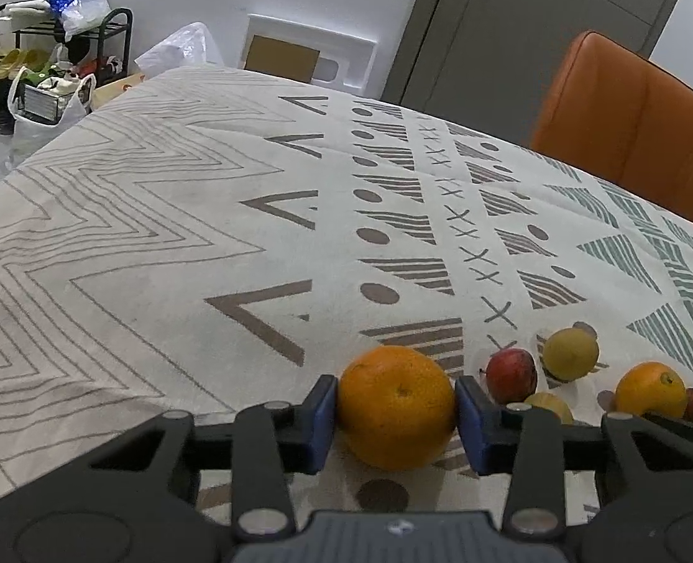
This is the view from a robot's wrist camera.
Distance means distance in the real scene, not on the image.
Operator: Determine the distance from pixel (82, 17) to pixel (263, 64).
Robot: Roughly 27.8 in
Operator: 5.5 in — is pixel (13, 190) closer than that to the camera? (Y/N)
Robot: N
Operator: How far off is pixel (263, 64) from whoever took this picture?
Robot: Roughly 57.9 in
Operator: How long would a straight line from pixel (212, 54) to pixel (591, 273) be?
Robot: Roughly 57.2 in
